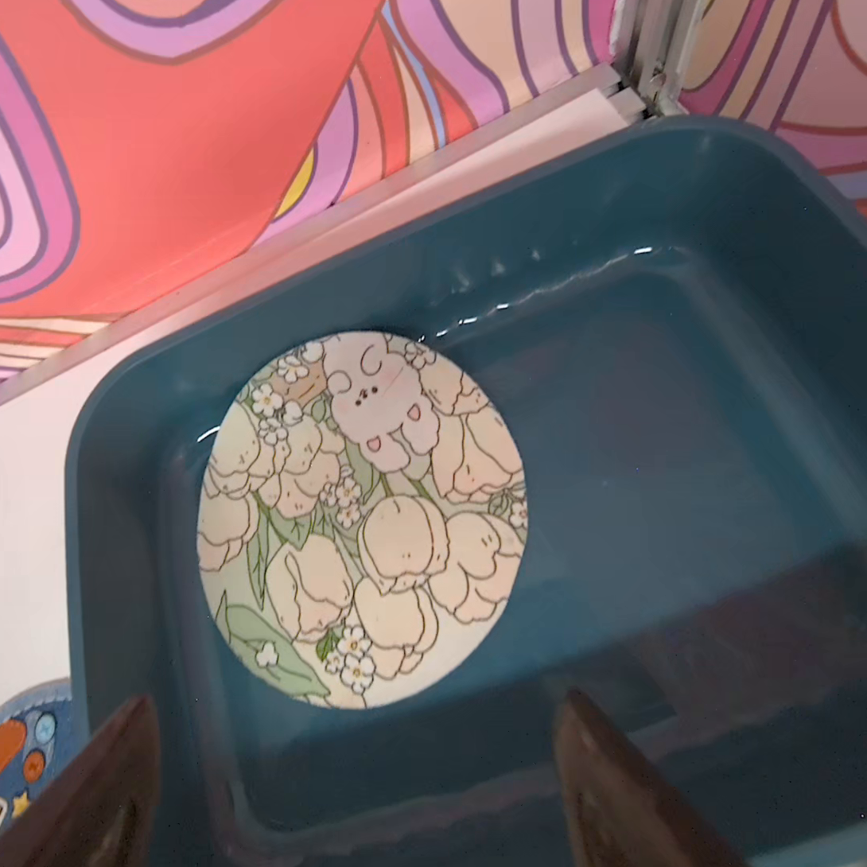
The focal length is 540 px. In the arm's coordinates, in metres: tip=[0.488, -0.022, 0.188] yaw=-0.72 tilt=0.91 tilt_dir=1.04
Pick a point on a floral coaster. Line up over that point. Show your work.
Floral coaster: pixel (362, 534)
Where the gripper would land: (450, 694)
Error right in the image ~ -0.039 m
Error up in the image ~ 0.068 m
Image right, in the arm's axes = (cos(yaw), sin(yaw)) = (cos(-0.72), sin(-0.72)) = (0.752, -0.659)
Image up, in the arm's axes = (-sin(yaw), cos(yaw)) = (0.659, 0.752)
Move = error right * image right + error up * image up = -0.039 * (0.752, -0.659) + 0.068 * (0.659, 0.752) = (0.015, 0.077) m
Goal = tip + move = (0.488, -0.022) + (0.015, 0.077) = (0.503, 0.055) m
Length of the move = sqrt(0.015**2 + 0.077**2) = 0.078 m
Lined up to begin with (within 0.02 m)? 0.078 >= 0.02, so no
